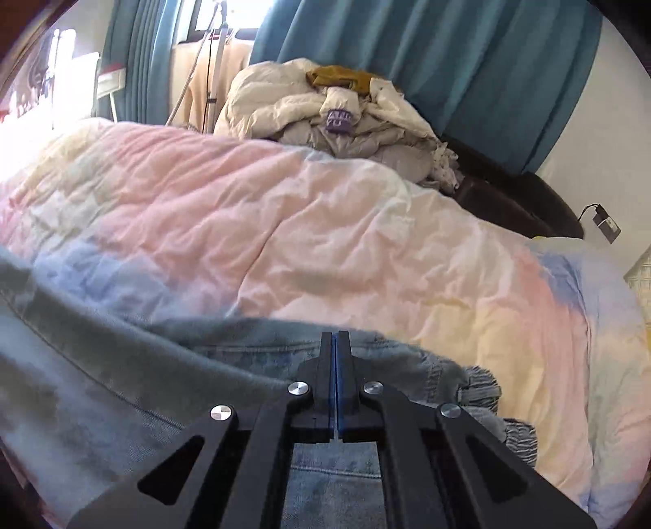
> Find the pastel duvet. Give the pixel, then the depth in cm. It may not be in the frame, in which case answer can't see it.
(325, 227), 28.9 cm
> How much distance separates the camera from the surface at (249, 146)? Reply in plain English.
It's about 35.3 cm away.
